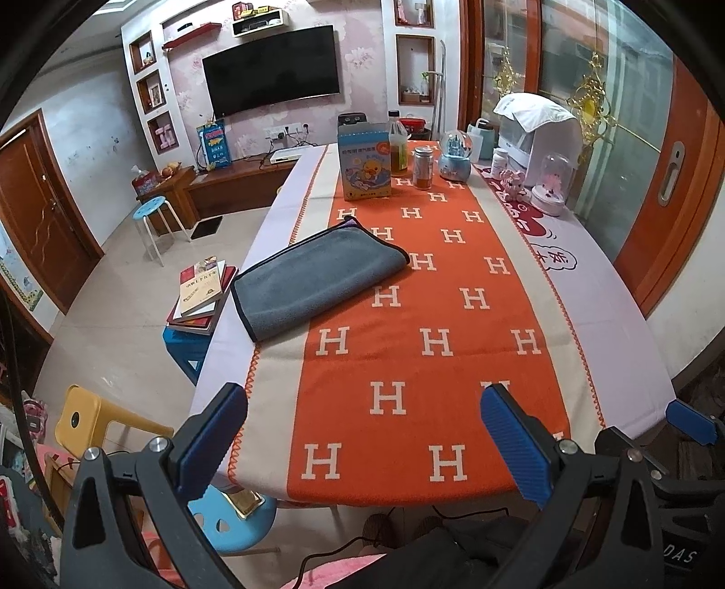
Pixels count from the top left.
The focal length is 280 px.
The camera sees the white appliance seen at x=539, y=132 at a depth of 547 mm.
The estimated depth of the oil bottle seen at x=399, y=145 from the camera is 687 mm.
The distance from the camera to the pink toy seen at x=514, y=184 is 629 mm.
In camera coordinates, pixel x=360, y=232 has a depth of 562 mm.
A string stretched from the jar seen at x=424, y=168 to the oil bottle seen at x=399, y=145 would measure 114 mm.
Between the snow globe seen at x=456, y=156 and the orange H-patterned runner seen at x=435, y=317, the more distant from the lens is the snow globe.
As far as I can tell, pixel x=421, y=98 is 1743 mm from the camera.
